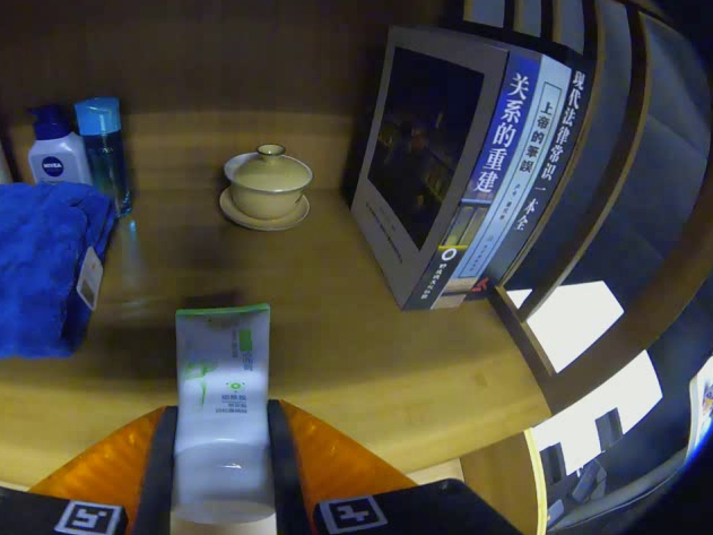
Query: how far away is the tube at [223, 408] from the camera in this shot
Reply in plain English.
Result: Roughly 11.4 cm from the viewpoint.
Query: Give me the depth of the spot at [103, 515]. Reply in plain English.
Result: Looks like 4.7 cm.
Query: Distance of the cream lidded cup at [269, 179] from camera < 10 cm?
Result: nope
